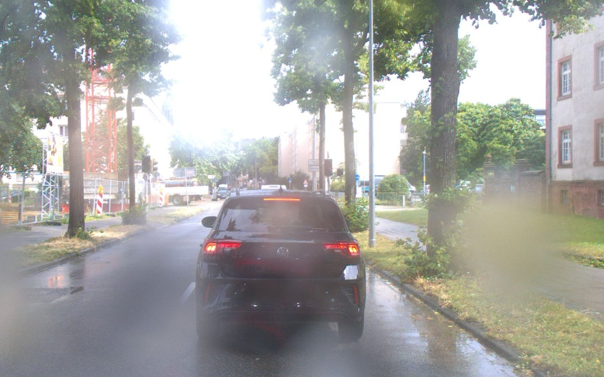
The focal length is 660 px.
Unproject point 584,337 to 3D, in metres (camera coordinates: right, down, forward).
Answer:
(2.85, 1.43, 6.77)

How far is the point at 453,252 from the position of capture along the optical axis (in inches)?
443

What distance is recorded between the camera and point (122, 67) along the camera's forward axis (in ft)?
68.0

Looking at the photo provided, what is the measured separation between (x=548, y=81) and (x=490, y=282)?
2830 centimetres

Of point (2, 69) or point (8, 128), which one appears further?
point (2, 69)

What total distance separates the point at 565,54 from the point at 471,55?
1370 cm

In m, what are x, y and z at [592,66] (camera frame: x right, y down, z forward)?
(13.50, -5.41, 31.36)

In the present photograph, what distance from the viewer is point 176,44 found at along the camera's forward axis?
2005 cm

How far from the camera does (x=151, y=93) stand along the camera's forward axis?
24.9m

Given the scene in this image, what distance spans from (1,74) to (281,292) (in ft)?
52.9

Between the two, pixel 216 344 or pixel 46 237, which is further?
pixel 46 237

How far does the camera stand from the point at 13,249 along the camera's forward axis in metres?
15.9

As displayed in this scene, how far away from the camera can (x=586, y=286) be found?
10.1 metres

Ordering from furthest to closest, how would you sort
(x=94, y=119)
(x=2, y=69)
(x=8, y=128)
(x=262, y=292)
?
(x=94, y=119), (x=2, y=69), (x=8, y=128), (x=262, y=292)

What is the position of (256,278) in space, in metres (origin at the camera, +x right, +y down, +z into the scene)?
(-0.44, 0.82, 6.35)

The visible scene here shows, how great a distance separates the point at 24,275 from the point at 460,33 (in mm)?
9066

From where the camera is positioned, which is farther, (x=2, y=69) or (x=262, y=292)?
(x=2, y=69)

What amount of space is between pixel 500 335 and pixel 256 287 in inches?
104

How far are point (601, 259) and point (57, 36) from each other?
538 inches

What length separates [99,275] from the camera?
12.8 meters

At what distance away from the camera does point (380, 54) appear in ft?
67.8

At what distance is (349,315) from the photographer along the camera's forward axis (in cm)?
641

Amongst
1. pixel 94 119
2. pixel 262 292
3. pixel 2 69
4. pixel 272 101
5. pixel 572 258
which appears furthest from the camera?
pixel 94 119
